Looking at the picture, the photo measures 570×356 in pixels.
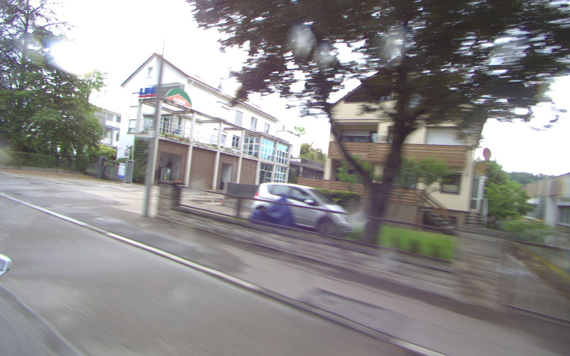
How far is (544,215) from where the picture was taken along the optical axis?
22.4 metres

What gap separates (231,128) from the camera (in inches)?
1239

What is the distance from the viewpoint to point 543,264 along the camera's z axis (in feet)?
28.0

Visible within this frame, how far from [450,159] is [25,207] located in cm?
1910

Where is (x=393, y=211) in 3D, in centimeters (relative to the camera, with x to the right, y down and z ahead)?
(643, 146, 1761)

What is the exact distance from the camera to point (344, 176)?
15611 millimetres

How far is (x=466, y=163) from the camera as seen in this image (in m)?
16.6

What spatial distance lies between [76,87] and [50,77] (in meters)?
3.54

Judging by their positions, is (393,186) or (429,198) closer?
(393,186)

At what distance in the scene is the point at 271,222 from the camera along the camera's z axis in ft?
24.8

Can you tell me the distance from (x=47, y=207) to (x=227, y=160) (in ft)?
70.3

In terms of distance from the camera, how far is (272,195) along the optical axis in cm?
1088

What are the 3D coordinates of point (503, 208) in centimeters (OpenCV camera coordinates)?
(1839, 186, 2486)

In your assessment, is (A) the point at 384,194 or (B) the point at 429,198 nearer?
(A) the point at 384,194

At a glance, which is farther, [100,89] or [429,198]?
[100,89]

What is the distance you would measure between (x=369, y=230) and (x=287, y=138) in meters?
33.8

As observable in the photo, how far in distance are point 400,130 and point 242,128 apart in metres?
28.9

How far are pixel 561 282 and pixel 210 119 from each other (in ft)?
82.1

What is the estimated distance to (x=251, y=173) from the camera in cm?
3304

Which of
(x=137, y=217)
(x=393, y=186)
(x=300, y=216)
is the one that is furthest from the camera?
(x=300, y=216)

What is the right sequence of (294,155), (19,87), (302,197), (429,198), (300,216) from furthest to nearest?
1. (294,155)
2. (19,87)
3. (429,198)
4. (302,197)
5. (300,216)

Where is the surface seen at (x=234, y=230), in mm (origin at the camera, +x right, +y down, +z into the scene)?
(-1273, 1045, 7173)

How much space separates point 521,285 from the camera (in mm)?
6299
